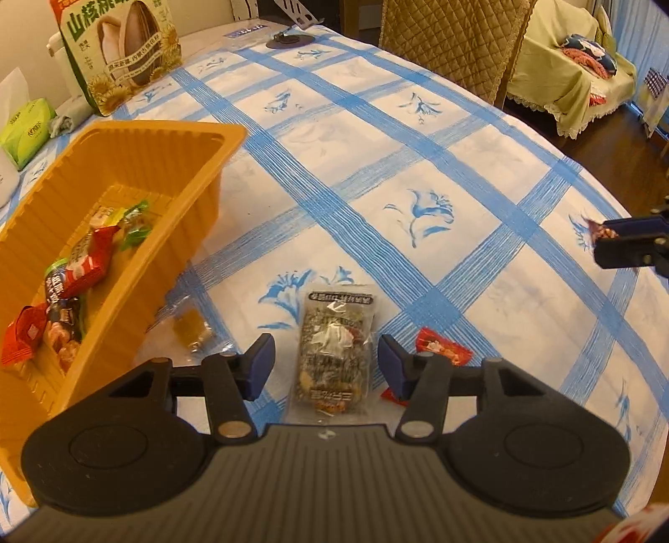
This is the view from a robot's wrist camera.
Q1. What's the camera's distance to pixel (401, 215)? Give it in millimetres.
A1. Pixel (401, 215) sits about 223 mm away.

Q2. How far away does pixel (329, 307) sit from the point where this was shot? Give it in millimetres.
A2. 154 mm, roughly.

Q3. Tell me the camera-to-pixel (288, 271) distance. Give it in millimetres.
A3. Around 202 mm.

